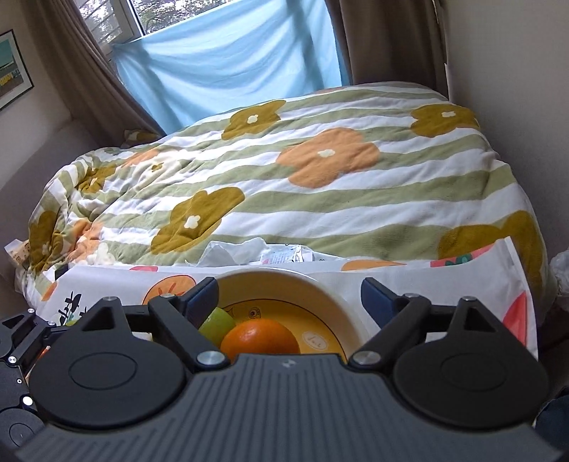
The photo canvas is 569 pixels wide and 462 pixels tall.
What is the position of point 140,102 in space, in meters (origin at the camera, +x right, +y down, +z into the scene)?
(-0.969, -0.767, 1.428)

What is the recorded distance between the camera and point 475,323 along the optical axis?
7.1 cm

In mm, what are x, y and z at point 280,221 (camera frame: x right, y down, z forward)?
(-16, 6, 583)

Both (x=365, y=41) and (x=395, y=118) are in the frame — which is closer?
(x=395, y=118)

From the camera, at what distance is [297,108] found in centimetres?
97.4

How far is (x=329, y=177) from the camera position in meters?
0.651

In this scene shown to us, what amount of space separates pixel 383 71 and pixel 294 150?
0.723 m

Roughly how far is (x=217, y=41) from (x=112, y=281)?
1361mm

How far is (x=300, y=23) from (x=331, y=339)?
4.643ft

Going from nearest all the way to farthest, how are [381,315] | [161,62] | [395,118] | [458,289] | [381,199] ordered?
[381,315] < [458,289] < [381,199] < [395,118] < [161,62]

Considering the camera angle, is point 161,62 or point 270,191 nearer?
point 270,191

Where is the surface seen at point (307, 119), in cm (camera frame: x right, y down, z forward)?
(7.1, -35.4, 89.8)

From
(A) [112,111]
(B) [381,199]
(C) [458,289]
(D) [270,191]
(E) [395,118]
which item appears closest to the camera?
(C) [458,289]

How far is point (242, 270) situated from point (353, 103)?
2.789 ft

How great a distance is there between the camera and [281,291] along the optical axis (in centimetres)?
22.8

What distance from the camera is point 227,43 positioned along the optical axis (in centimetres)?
118.0

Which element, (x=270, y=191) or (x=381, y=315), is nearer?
(x=381, y=315)

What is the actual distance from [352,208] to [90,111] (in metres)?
1.776

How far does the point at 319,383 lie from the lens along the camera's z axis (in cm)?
4.9

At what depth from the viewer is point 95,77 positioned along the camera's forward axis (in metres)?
1.144

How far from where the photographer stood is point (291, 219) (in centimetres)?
58.2

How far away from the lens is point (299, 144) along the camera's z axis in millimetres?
793

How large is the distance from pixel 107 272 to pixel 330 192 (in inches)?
19.47
